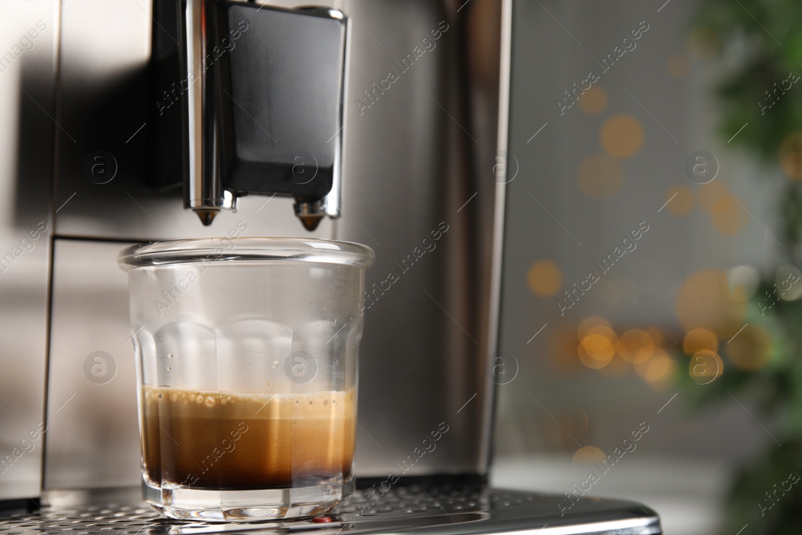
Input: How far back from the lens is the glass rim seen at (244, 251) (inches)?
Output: 14.3
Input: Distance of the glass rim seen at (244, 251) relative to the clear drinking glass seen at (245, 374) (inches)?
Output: 1.5
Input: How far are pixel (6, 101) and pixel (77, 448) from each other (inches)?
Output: 4.8
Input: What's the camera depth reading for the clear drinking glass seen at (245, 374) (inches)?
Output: 14.4
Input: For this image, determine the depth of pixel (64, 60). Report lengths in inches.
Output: 16.2
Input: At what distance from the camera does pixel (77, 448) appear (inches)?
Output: 16.0
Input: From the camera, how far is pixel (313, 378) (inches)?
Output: 14.7
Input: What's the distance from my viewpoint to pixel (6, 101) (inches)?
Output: 15.8
